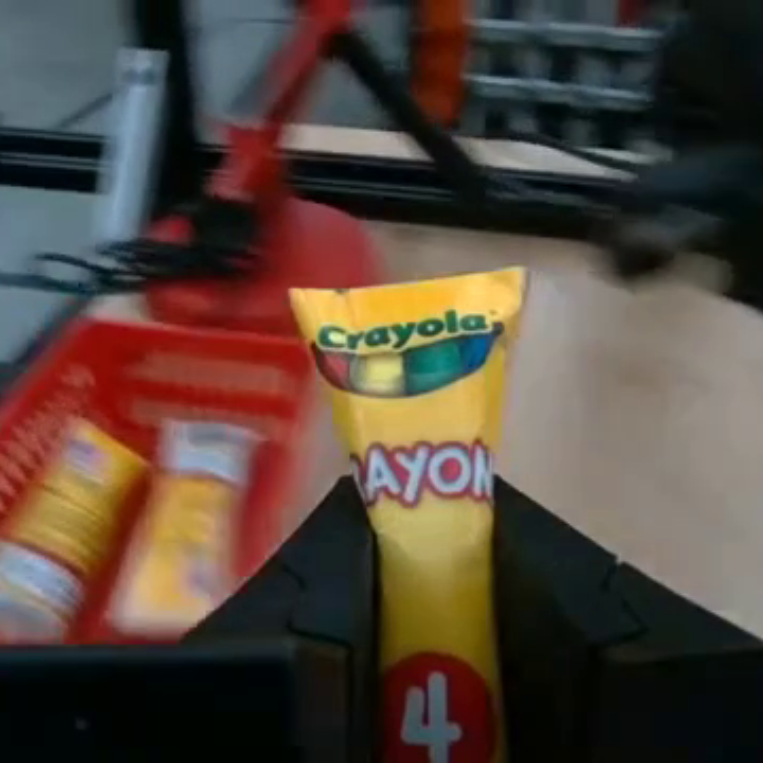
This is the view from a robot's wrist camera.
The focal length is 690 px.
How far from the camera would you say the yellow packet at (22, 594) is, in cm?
About 22.3 cm.

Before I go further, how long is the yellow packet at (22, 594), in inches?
It's 3.3 in long.

